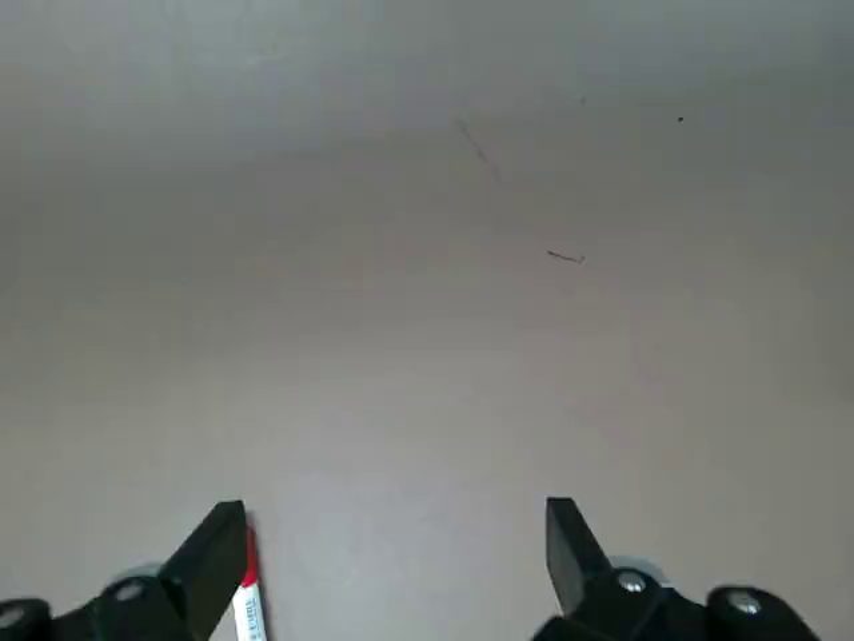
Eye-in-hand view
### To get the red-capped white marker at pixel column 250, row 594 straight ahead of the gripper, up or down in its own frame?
down

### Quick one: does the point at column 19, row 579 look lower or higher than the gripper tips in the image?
lower

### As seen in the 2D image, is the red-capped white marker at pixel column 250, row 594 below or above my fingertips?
below

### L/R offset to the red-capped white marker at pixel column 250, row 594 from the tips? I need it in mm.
93 millimeters to the left

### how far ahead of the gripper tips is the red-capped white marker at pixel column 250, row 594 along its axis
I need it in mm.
122 millimeters

